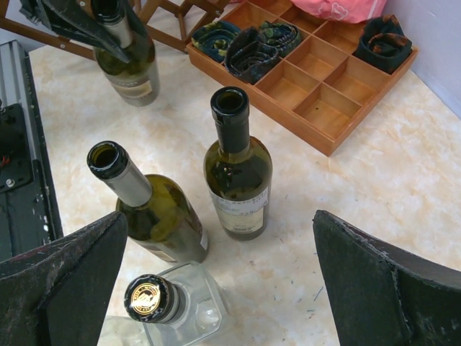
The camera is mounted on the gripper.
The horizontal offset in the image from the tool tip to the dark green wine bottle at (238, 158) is 1.3 centimetres right.
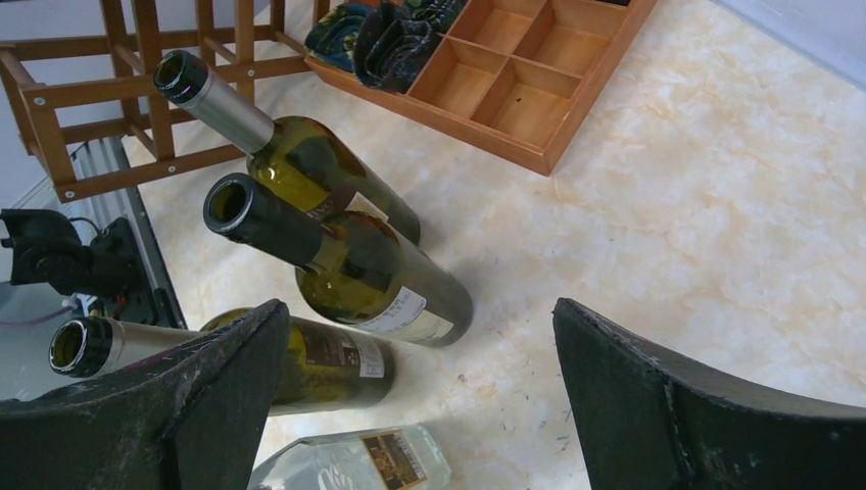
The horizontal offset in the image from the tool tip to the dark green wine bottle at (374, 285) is 3.2 centimetres left.
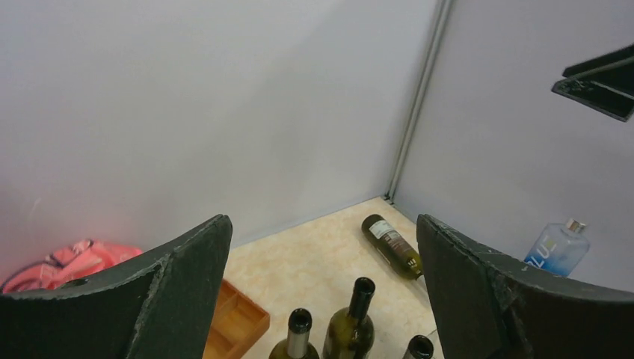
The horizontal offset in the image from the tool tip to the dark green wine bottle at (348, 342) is 3.9 centimetres right.
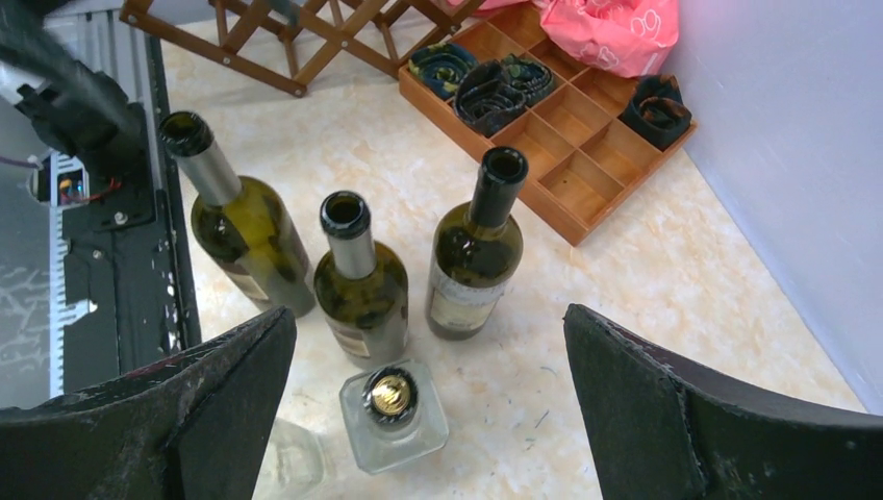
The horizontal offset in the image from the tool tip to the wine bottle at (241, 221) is 14.9 centimetres left.
